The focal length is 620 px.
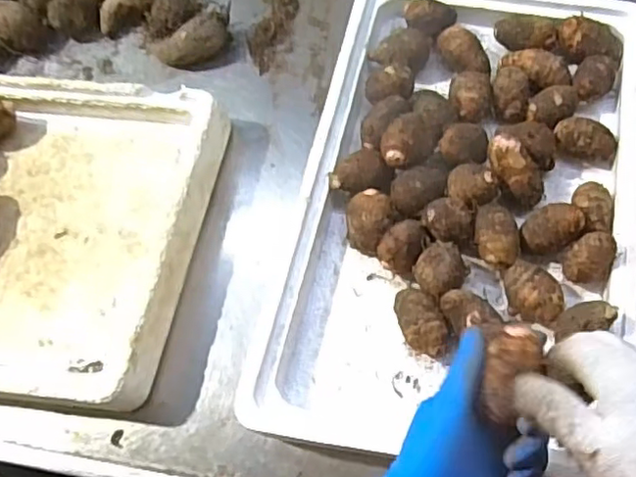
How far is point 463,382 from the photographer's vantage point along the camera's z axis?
35.4cm

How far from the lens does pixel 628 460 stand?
282 mm

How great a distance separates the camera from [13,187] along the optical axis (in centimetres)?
68.7

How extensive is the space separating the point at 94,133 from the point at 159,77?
0.09 meters

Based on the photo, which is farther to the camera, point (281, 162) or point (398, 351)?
point (281, 162)

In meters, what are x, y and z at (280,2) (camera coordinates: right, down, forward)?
(-0.035, -0.270, 0.744)

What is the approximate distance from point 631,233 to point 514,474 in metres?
0.25

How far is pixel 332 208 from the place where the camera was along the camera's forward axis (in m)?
0.59

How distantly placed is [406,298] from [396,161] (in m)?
0.12

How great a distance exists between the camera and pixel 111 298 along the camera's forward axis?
611 millimetres

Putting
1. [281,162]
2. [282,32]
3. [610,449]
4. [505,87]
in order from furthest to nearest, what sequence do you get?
[282,32], [281,162], [505,87], [610,449]

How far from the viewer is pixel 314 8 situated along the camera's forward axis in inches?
28.88

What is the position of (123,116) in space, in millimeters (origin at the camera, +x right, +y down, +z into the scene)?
(-180, -120, 678)

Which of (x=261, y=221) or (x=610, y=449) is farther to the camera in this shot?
(x=261, y=221)

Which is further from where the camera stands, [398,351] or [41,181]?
[41,181]

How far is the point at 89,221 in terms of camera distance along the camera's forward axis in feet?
2.13

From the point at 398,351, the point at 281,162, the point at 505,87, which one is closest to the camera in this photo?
the point at 398,351

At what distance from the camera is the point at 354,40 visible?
25.17 inches

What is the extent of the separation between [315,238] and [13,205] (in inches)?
11.87

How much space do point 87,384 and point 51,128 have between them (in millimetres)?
278

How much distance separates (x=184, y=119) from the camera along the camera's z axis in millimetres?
651

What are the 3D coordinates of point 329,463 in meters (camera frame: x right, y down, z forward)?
(0.013, 0.180, 0.506)

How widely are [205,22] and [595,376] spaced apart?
0.56 m
